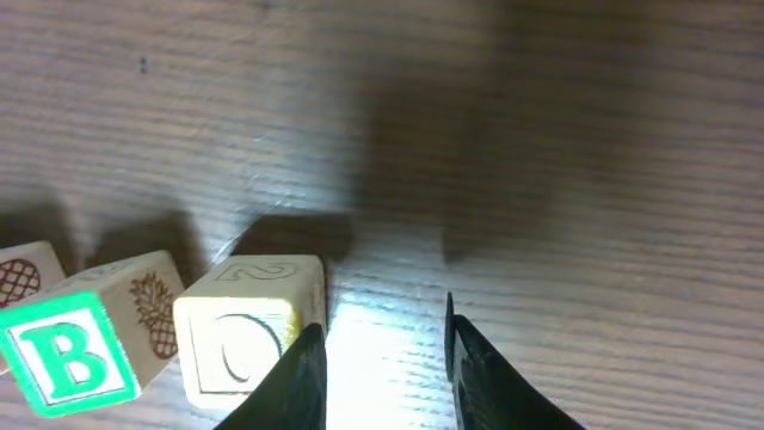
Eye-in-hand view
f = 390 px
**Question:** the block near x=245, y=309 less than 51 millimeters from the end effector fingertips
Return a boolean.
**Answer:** true

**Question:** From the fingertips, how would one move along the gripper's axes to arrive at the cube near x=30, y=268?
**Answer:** 101 millimeters to the left, then 10 millimeters up, then 22 millimeters forward

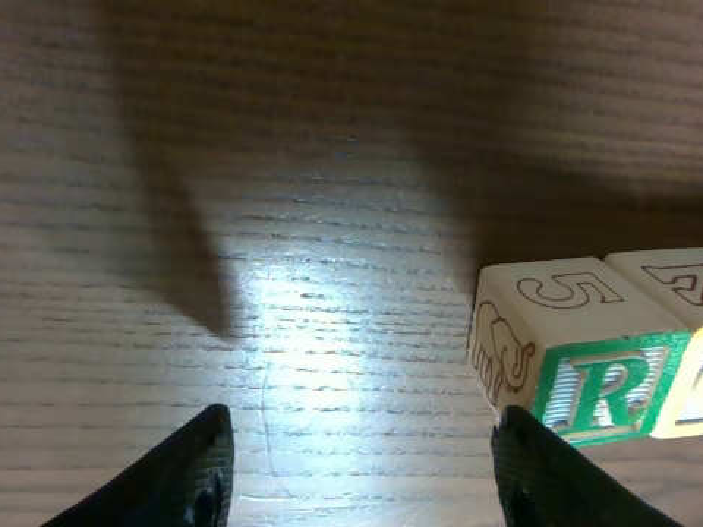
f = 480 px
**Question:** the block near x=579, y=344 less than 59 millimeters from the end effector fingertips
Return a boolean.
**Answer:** true

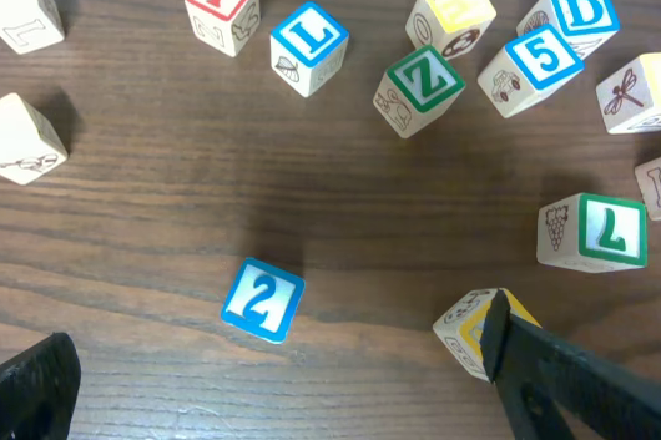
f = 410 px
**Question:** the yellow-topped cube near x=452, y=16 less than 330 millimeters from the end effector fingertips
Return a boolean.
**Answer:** true

